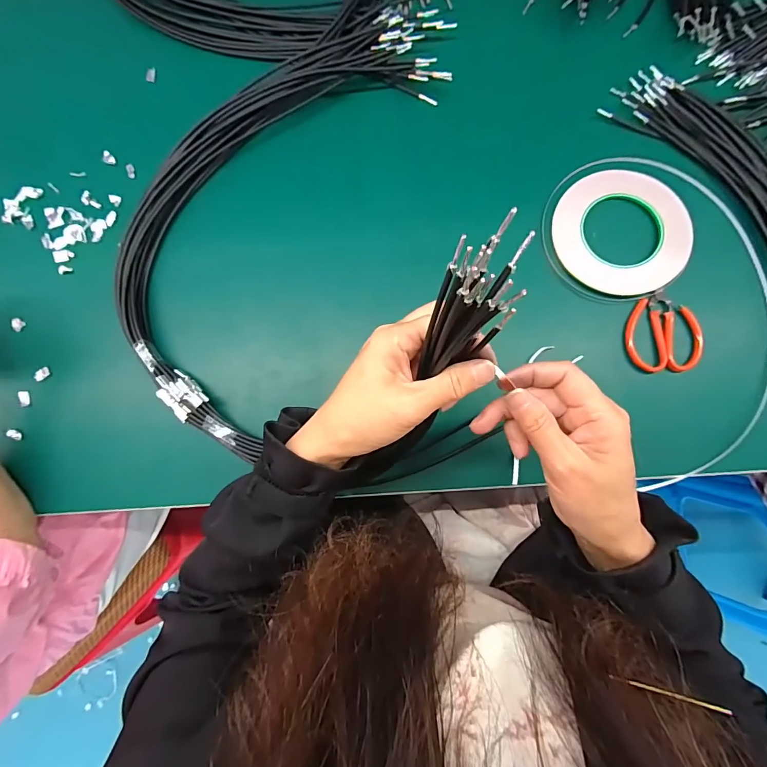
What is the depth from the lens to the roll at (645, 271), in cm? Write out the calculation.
Edges: (550, 233), (693, 233)
Actual size across the view: about 14.6 cm
Apparent size = 693 - 550 = 143 px
Focal length: about 390 px
Distance = focal length * actual size / apparent size = 390 * 14.6 / 143 = 39.8 cm
